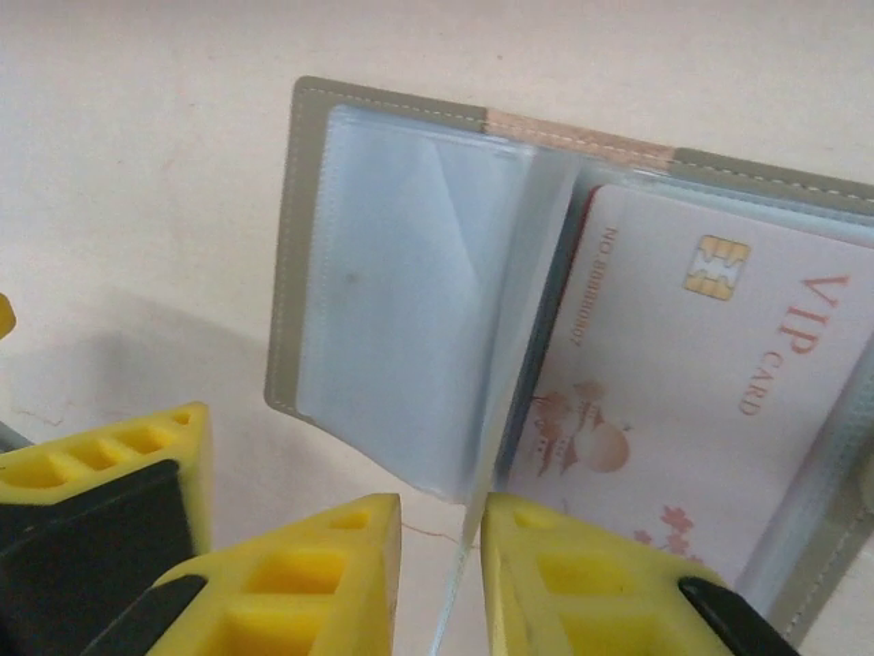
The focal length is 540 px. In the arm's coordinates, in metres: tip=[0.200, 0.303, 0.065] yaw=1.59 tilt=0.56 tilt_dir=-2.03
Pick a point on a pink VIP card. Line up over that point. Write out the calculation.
Pink VIP card: pixel (683, 368)
Where the gripper would land: (530, 431)
Error right in the image ≈ 0.032 m
Error up in the image ≈ 0.021 m
Image right, in the arm's axes = (cos(yaw), sin(yaw)) = (cos(1.59), sin(1.59)) = (-0.019, 1.000)
Image up, in the arm's axes = (-sin(yaw), cos(yaw)) = (-1.000, -0.019)
Move = error right × image right + error up × image up = 0.032 × (-0.019, 1.000) + 0.021 × (-1.000, -0.019) = (-0.022, 0.032) m
Target = tip + move = (0.200, 0.303) + (-0.022, 0.032) = (0.178, 0.335) m
Distance to move = √((-0.022)² + 0.032²) = 0.039 m
Lined up to begin with (within 0.02 m)? 0.039 ≥ 0.02, so no
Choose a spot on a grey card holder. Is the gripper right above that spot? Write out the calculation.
Grey card holder: pixel (286, 272)
Where the gripper would land: (530, 431)
Error right in the image ≈ -0.085 m
Error up in the image ≈ 0.034 m
Image right, in the arm's axes = (cos(yaw), sin(yaw)) = (cos(1.59), sin(1.59)) = (-0.019, 1.000)
Image up, in the arm's axes = (-sin(yaw), cos(yaw)) = (-1.000, -0.019)
Move = error right × image right + error up × image up = -0.085 × (-0.019, 1.000) + 0.034 × (-1.000, -0.019) = (-0.032, -0.086) m
Target = tip + move = (0.200, 0.303) + (-0.032, -0.086) = (0.168, 0.217) m
Distance to move = √((-0.032)² + (-0.086)²) = 0.092 m
Lined up (within 0.02 m)? 0.092 ≥ 0.02, so no
